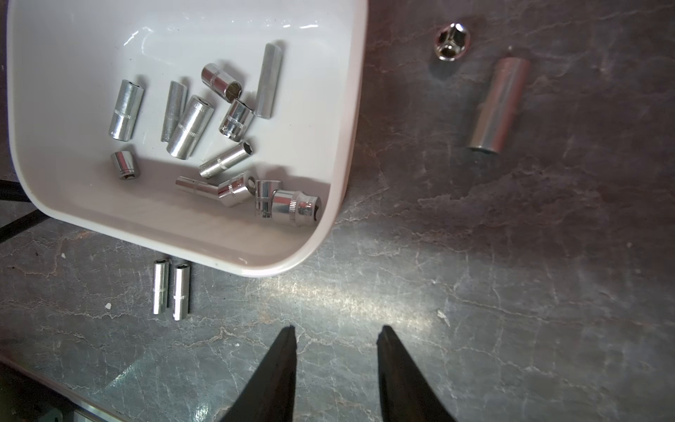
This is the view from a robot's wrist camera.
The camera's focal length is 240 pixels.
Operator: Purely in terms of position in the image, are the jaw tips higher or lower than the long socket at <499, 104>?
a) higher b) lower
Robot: b) lower
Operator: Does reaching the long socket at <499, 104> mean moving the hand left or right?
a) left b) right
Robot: b) right
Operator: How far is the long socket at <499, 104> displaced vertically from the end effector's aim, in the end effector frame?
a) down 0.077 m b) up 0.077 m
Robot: b) up 0.077 m
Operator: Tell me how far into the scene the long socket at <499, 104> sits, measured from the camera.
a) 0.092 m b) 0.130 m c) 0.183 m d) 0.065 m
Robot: b) 0.130 m
